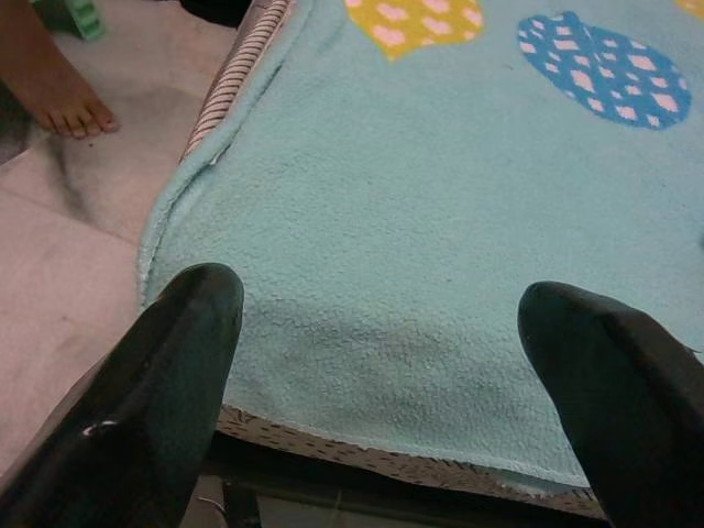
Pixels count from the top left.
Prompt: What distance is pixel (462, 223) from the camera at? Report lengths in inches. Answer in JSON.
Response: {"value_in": 7.2}

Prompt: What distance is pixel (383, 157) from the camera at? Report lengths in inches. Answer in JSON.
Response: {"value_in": 7.6}

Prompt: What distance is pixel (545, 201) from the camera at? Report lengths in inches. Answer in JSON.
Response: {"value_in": 8.0}

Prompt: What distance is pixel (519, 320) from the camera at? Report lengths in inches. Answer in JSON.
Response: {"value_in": 4.2}

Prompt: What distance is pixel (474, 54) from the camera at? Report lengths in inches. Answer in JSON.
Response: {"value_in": 10.0}

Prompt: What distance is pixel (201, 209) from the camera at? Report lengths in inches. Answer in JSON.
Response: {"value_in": 6.6}

